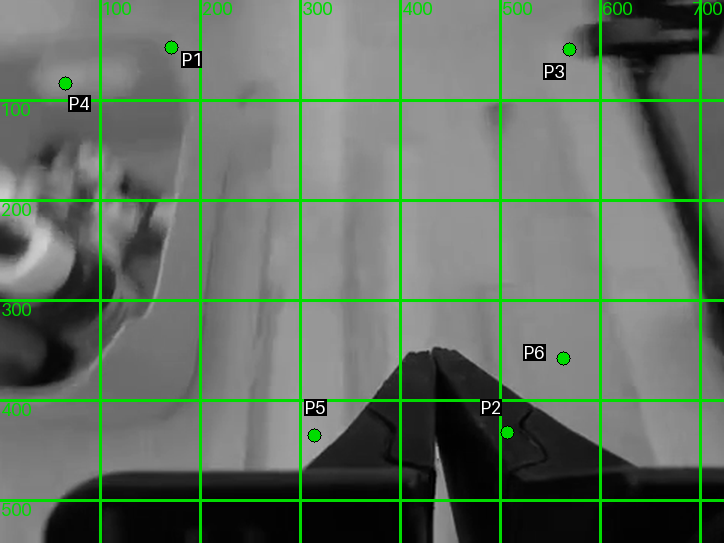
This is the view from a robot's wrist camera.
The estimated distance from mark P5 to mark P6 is 0.125 m.
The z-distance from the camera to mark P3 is 0.334 m.
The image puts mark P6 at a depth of 0.232 m.
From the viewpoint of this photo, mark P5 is 0.232 m away.
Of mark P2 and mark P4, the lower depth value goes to mark P2.
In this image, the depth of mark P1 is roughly 0.268 m.
